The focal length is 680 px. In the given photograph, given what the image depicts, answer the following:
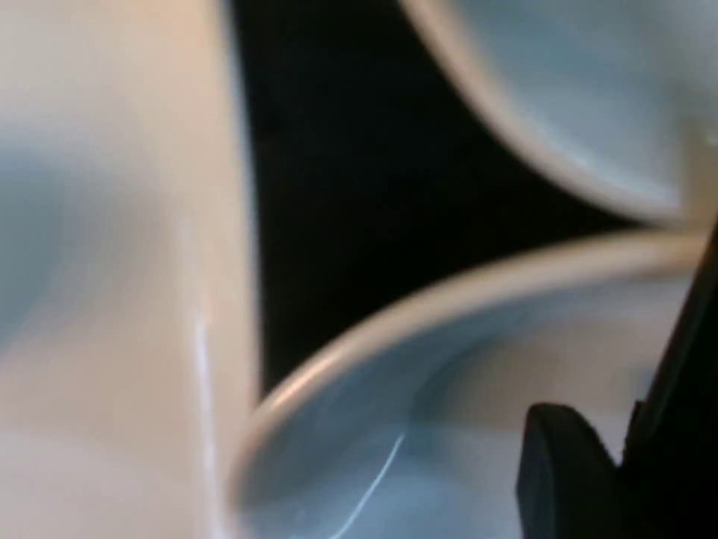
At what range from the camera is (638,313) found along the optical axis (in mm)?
120

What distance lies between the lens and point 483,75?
0.098 m

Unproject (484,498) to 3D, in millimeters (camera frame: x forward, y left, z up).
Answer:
(158, -29, -53)

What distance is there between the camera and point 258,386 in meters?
0.142

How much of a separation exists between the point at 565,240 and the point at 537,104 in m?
0.024

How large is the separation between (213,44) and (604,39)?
55 millimetres

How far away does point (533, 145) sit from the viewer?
0.339 ft

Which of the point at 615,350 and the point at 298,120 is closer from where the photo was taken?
the point at 298,120

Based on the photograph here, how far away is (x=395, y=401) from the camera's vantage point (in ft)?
0.460

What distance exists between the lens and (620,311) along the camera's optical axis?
0.120 meters

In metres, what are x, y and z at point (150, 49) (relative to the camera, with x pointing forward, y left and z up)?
(0.099, 0.030, 0.032)

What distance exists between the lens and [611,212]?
108 mm

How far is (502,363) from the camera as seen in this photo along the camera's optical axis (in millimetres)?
131

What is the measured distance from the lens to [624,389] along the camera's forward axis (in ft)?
0.430

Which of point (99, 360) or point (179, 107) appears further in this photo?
point (99, 360)

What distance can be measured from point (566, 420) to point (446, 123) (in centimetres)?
4.7

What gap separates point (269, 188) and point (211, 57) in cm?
2.3

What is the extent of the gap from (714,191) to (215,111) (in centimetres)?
7.7

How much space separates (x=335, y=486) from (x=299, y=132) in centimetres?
8.5

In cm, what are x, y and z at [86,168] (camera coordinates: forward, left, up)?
(11.3, 4.5, 1.7)

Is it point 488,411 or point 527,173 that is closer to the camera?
point 527,173
